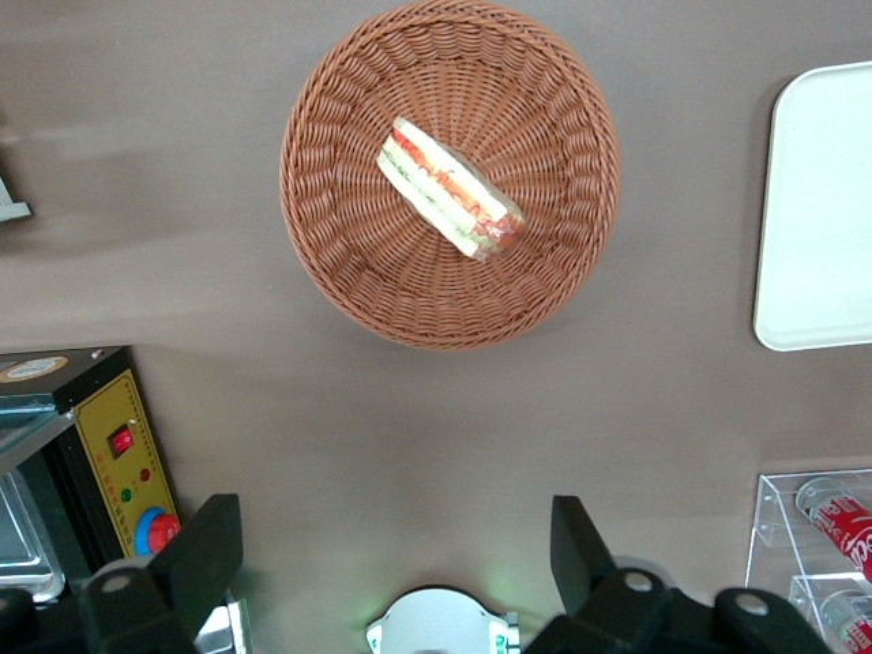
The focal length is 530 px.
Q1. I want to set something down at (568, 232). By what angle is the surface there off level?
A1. Around 59 degrees

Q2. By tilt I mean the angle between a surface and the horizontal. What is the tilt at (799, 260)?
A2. Around 1 degree

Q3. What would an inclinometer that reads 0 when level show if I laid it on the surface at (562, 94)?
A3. Around 66 degrees

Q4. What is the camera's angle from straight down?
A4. Around 20 degrees

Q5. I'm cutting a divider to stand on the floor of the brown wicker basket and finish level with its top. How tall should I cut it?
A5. Around 5 cm

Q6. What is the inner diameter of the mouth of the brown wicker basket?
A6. Around 27 cm

